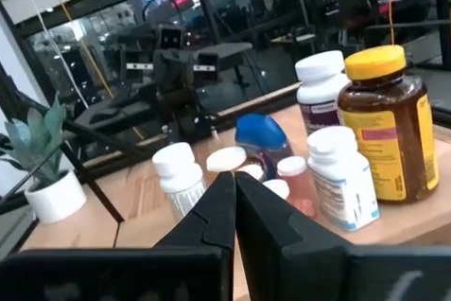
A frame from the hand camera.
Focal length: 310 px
To push the white bottle @ (x=339, y=167) toward the blue cap @ (x=260, y=132), should I put my hand on the right or left side of the white bottle @ (x=339, y=167), as seen from the camera?
right
Would moving the gripper rightward in the image take it from the yellow cap @ (x=379, y=61) toward the white cap @ (x=174, y=155)?
no
If this picture were rotated 90 degrees clockwise, which of the yellow cap @ (x=379, y=61) or the white bottle @ (x=339, y=167) would be further left?
the white bottle
Starting your eye at the white cap @ (x=174, y=155) in the image and moving it to the white bottle @ (x=339, y=167), does your gaze move right or left?
right
